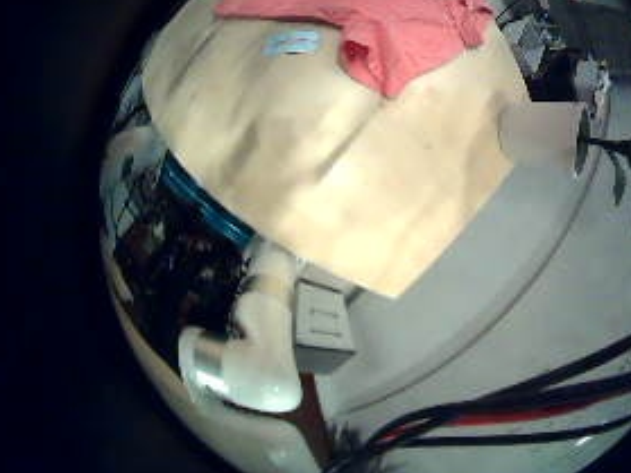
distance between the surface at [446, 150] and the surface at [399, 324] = 38.3 inches
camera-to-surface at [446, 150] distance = 9.6 inches
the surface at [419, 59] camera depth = 6.4 inches
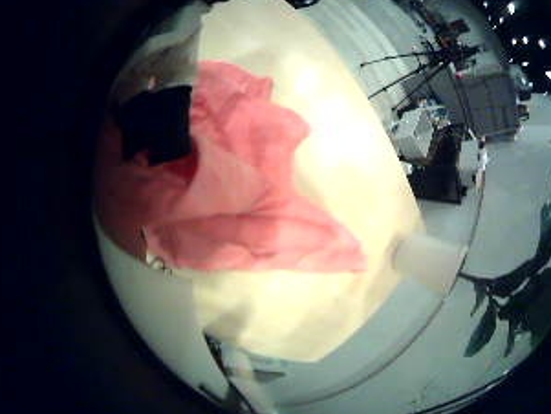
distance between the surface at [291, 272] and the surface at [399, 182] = 14.8 inches
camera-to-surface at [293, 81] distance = 8.2 inches
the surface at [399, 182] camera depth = 10.7 inches
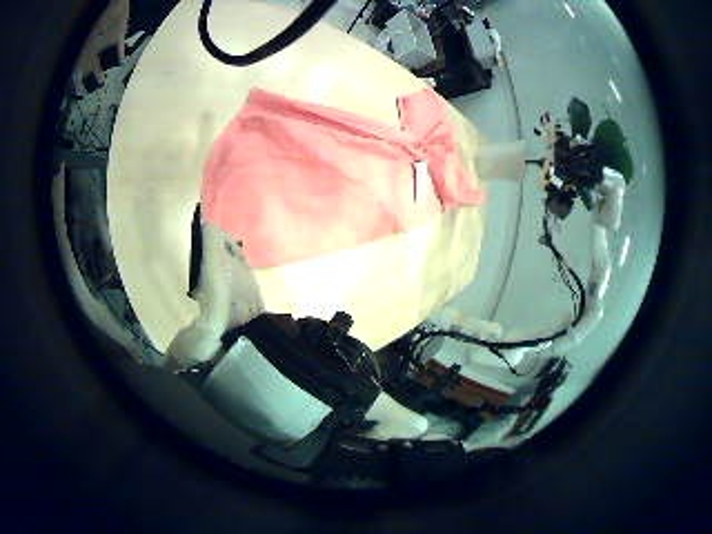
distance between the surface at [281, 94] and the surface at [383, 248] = 13.2 inches
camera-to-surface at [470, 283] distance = 42.1 inches
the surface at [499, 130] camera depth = 40.2 inches
